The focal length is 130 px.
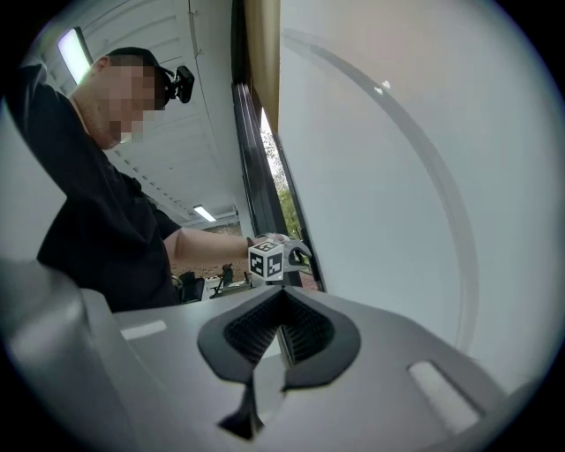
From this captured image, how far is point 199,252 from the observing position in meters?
0.317

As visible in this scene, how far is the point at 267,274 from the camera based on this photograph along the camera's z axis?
0.928 ft

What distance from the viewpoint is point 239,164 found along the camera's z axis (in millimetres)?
2203
